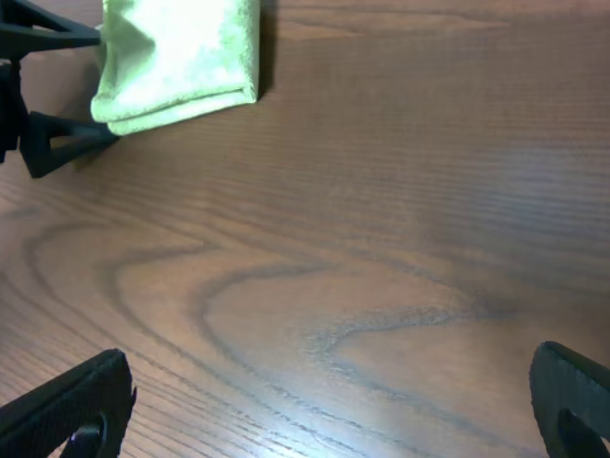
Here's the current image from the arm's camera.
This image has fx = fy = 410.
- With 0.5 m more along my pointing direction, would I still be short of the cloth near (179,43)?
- No
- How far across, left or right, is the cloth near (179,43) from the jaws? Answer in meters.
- 0.113 m to the left
